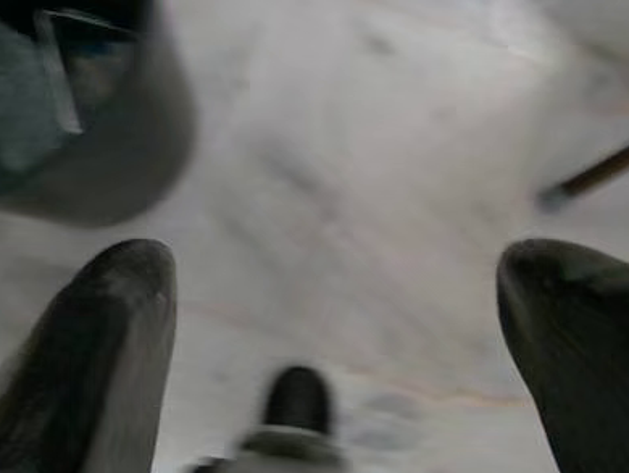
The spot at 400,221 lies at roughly 64 cm from the camera.
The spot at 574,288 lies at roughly 8 cm from the camera.
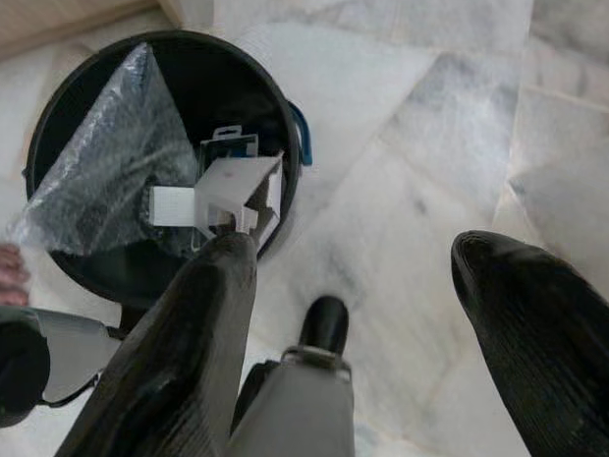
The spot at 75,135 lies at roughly 41 cm from the camera.
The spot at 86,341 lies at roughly 38 cm from the camera.
